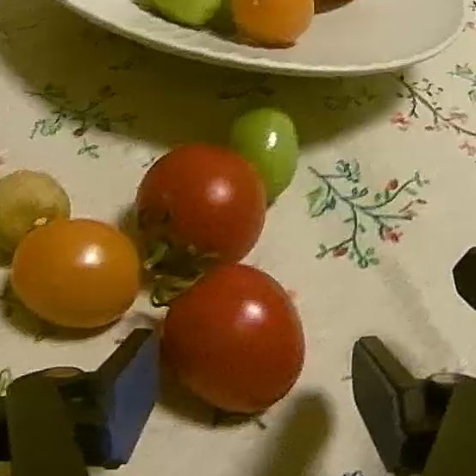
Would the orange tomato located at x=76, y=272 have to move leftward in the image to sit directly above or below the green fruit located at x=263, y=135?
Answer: no
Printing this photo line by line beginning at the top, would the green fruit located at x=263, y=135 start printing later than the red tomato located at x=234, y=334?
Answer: no
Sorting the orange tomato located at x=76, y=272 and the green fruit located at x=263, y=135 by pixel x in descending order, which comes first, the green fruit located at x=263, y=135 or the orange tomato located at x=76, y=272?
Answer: the green fruit
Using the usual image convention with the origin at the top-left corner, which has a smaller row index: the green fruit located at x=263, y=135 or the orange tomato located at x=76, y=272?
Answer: the green fruit
